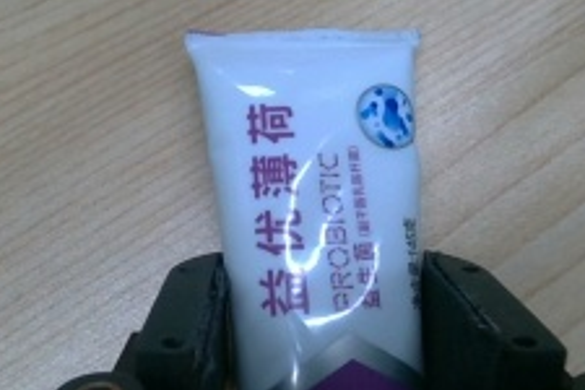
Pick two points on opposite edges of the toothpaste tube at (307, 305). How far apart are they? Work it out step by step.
Real size ~ 2.8 cm
Edge pixels: (235, 309), (416, 300)
Apparent size = sqrt((416 - 235)**2 + (309 - 300)**2) = 181 px
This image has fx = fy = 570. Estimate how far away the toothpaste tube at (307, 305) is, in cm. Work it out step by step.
Depth = focal length * real size / apparent size = 570 * 2.8 / 181 = 8.8 cm
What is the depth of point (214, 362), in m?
0.080
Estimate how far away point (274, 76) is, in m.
0.087
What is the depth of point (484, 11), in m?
0.119
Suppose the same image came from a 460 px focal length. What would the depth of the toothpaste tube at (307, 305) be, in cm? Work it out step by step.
Depth = focal length * real size / apparent size = 460 * 2.8 / 181 = 7.1 cm
